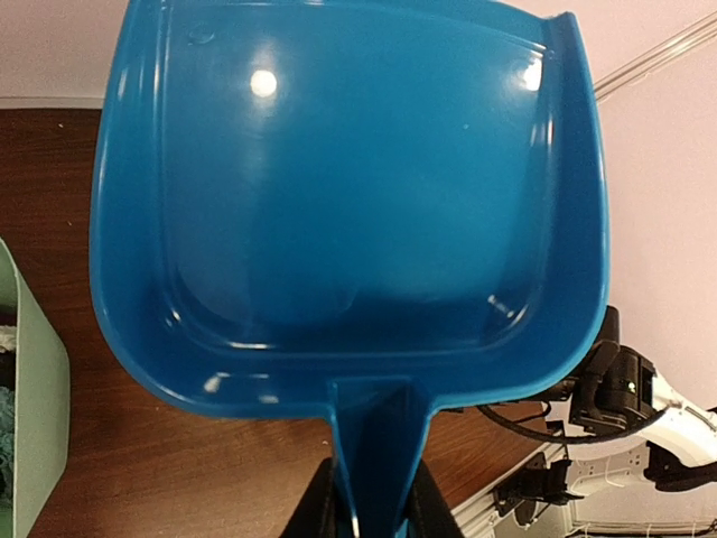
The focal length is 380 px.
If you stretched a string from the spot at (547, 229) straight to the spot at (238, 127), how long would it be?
3.2 inches
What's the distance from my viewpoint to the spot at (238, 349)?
3.3 inches
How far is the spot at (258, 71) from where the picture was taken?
3.0 inches
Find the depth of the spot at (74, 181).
14.9 inches
